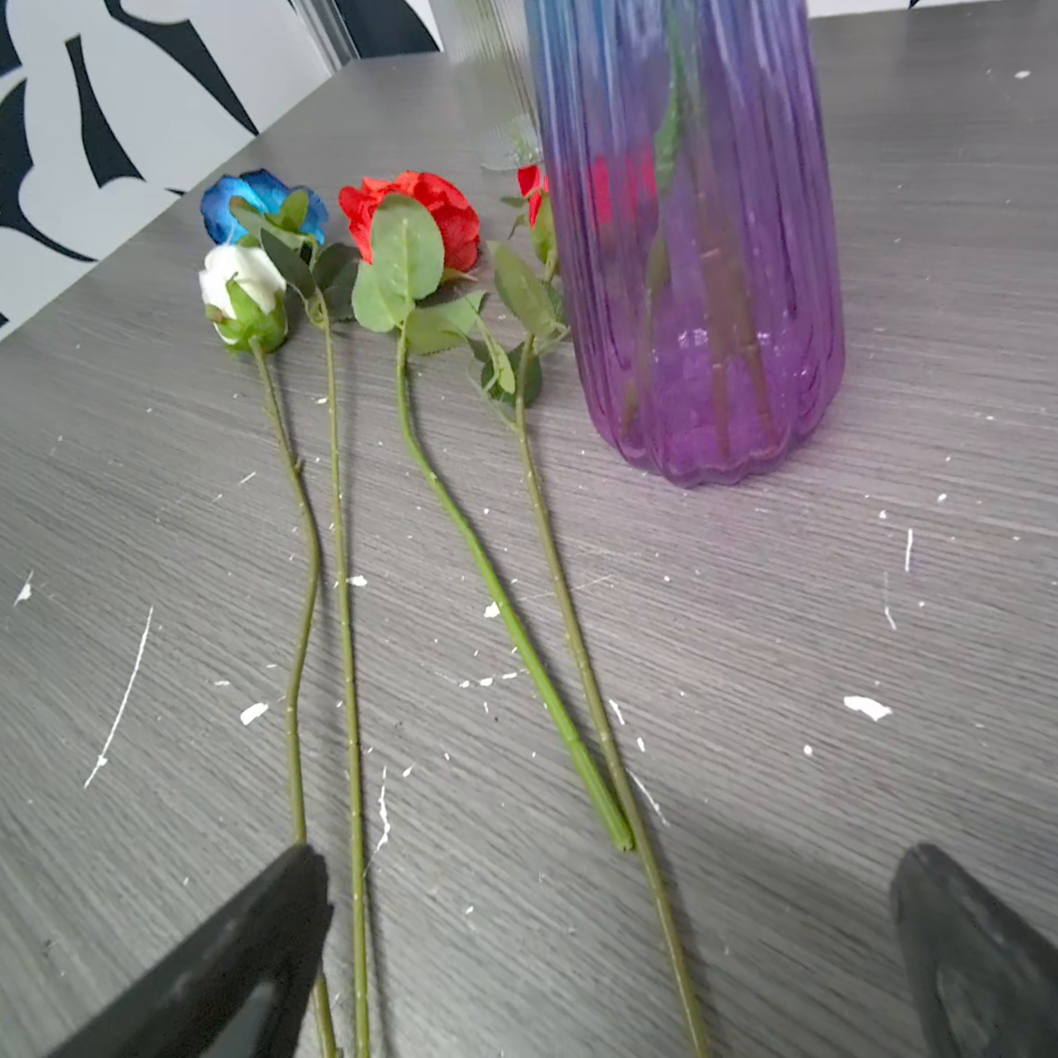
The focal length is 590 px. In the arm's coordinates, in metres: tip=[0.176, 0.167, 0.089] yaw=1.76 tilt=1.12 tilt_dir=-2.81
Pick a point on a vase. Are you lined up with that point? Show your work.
Vase: pixel (673, 85)
Going straight down, the gripper lands at: (698, 924)
Error right in the image ≈ 0.029 m (as if seen from straight overhead; perspective puts the point's pixel left of the landing spot)
Error up in the image ≈ 0.172 m
Image right, in the arm's axes = (cos(yaw), sin(yaw)) = (cos(1.76), sin(1.76)) = (-0.188, 0.982)
Image up, in the arm's axes = (-sin(yaw), cos(yaw)) = (-0.982, -0.188)
Move = error right × image right + error up × image up = 0.029 × (-0.188, 0.982) + 0.172 × (-0.982, -0.188) = (-0.174, -0.004) m
Target = tip + move = (0.176, 0.167) + (-0.174, -0.004) = (0.002, 0.163) m
Distance to move = √((-0.174)² + (-0.004)²) = 0.174 m
Lined up (within 0.02 m)? 0.174 ≥ 0.02, so no
